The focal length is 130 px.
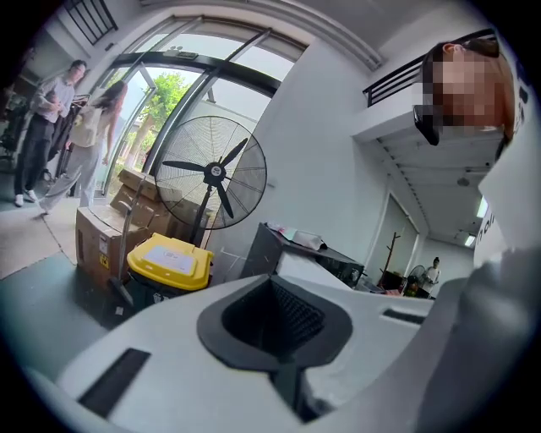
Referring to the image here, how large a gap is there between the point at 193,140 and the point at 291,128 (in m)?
0.992

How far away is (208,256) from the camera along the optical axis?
72.9cm

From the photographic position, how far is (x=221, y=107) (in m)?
1.268

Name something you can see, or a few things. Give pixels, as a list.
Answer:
- tall windows [160, 102]

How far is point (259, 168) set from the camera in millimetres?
934

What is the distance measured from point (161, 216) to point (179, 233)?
71.0cm

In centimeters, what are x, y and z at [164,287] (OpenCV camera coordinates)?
(-43.3, 29.8, 39.1)

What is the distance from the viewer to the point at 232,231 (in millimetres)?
1164

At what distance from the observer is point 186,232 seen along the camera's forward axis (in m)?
1.564

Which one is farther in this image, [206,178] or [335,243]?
[335,243]

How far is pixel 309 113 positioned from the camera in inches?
48.67

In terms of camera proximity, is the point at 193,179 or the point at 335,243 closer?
the point at 193,179

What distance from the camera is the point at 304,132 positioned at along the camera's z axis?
1.245 m

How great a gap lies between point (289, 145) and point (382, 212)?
194.6 cm

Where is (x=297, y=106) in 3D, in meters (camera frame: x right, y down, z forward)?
(0.318, -1.235, 1.191)

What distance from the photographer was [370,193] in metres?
1.642

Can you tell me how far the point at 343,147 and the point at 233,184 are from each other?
57.86 inches

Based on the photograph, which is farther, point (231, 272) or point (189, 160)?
point (231, 272)
